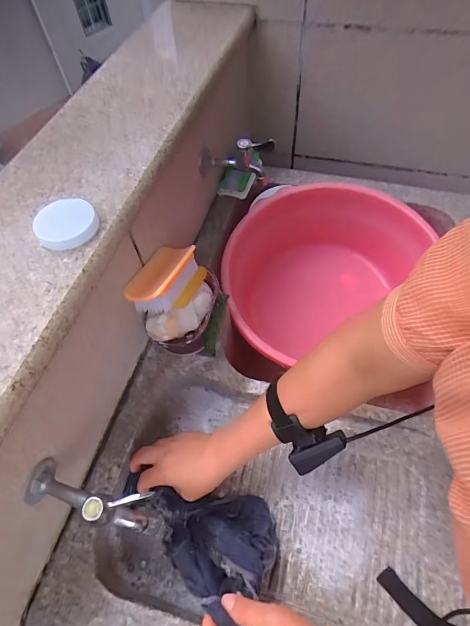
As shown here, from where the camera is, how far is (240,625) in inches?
14.61

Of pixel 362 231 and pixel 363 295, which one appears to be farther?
pixel 363 295

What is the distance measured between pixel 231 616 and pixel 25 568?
0.251 meters

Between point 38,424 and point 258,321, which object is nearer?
point 38,424

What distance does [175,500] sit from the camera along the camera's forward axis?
541 mm

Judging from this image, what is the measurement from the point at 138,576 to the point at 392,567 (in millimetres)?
343

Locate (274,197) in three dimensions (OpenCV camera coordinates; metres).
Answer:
(0.088, -0.257, 0.821)

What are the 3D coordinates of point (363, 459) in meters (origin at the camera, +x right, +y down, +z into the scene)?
(0.190, 0.216, 0.545)

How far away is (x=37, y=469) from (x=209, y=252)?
477 millimetres

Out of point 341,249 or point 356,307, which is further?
point 356,307

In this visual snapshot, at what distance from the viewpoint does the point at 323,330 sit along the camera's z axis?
1078 millimetres

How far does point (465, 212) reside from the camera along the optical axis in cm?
76.4

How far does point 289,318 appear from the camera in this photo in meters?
1.067

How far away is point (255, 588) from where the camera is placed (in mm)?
418

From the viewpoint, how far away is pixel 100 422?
0.534m

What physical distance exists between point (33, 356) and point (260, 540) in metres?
0.373

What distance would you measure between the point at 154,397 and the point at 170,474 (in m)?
0.147

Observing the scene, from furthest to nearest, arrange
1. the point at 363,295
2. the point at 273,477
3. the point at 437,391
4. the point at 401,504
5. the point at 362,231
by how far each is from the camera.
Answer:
the point at 363,295 > the point at 362,231 > the point at 273,477 > the point at 401,504 > the point at 437,391

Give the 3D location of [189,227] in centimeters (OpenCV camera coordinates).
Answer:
(-11.6, -21.5, 92.5)

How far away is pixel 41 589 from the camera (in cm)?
45.5

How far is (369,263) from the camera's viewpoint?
3.063ft

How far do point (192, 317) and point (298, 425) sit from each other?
9.70 inches

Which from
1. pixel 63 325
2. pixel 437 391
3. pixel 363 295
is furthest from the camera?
pixel 363 295
